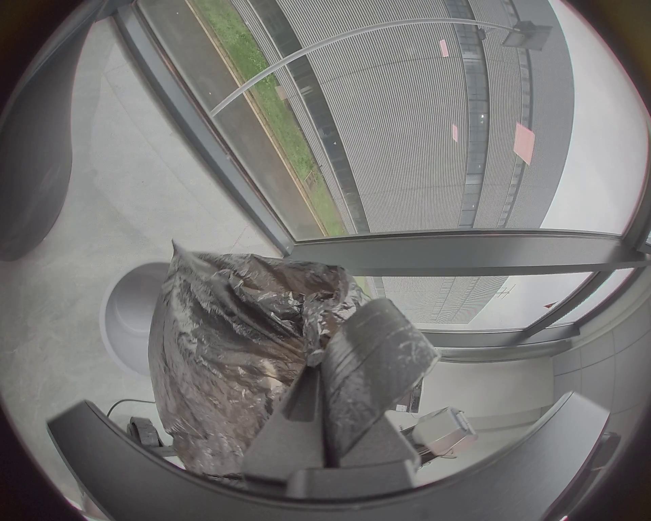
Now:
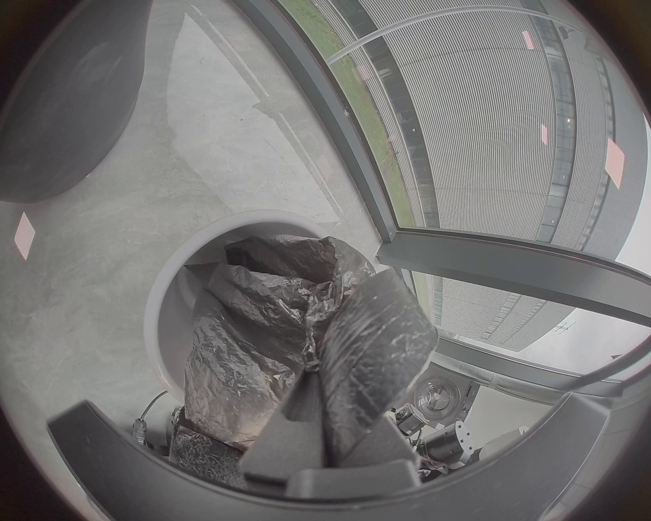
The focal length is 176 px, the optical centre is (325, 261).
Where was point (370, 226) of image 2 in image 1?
[267, 244]
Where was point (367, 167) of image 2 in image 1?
[253, 197]
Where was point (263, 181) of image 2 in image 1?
[163, 227]
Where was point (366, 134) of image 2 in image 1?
[248, 171]
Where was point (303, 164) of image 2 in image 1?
[194, 207]
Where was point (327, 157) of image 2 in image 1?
[216, 196]
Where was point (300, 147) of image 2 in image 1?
[191, 193]
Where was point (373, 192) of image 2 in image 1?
[262, 217]
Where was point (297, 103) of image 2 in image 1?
[187, 157]
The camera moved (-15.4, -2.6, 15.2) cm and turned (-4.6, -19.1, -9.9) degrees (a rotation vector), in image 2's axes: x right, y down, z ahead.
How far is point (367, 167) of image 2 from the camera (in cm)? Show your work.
In image 1: (253, 197)
Lens distortion: too large to triangulate
Depth by eye ≈ 53.4 cm
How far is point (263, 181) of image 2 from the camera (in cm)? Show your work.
In image 1: (163, 227)
Lens distortion: too large to triangulate
Depth by eye ≈ 35.8 cm
